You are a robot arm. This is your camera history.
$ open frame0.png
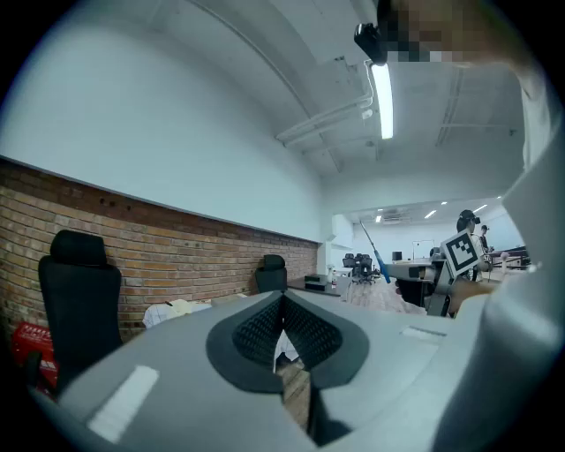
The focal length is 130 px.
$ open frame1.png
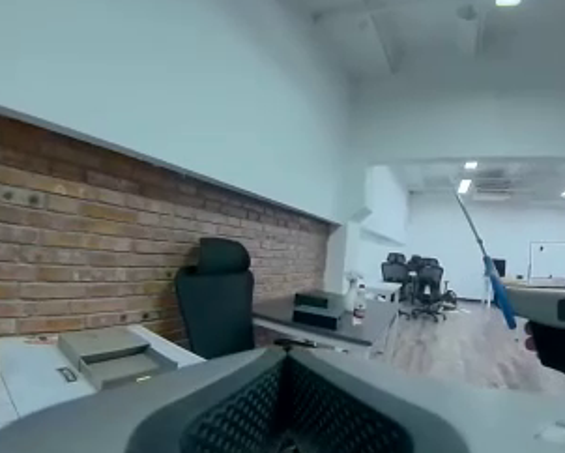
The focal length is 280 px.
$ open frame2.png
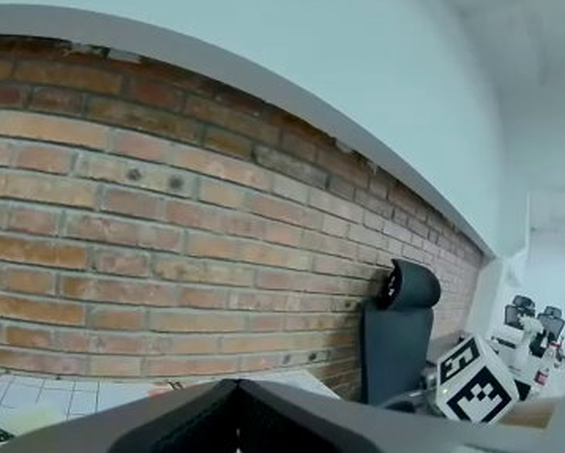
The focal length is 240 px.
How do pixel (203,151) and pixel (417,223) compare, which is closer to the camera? Going with pixel (203,151).
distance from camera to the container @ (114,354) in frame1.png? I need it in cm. It's roughly 72.8 centimetres from the lens.
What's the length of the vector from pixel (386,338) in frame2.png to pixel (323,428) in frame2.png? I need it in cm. 79.7 centimetres
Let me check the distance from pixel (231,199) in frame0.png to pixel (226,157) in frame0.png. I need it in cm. Best guess: 38.7 centimetres.
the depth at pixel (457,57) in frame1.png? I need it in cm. Looks like 237.9 centimetres.
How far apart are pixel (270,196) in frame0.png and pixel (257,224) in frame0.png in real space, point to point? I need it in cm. Just about 39.2 centimetres.
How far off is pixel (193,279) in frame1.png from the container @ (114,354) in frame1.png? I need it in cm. Around 52.4 centimetres, point to point.
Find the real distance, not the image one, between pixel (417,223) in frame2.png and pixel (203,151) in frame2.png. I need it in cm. I get 93.7 centimetres.
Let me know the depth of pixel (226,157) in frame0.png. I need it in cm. Roughly 104.9 centimetres from the viewpoint.
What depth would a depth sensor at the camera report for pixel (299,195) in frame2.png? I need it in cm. I'd say 62.9 centimetres.
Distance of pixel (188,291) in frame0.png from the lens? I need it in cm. Somewhere near 82.3 centimetres.
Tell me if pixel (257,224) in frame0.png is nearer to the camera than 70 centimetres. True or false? False
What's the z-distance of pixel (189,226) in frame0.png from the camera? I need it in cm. Roughly 89.3 centimetres from the viewpoint.
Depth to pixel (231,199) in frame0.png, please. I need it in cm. Roughly 107.7 centimetres.
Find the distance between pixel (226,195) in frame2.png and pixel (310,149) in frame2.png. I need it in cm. I'd say 27.3 centimetres.
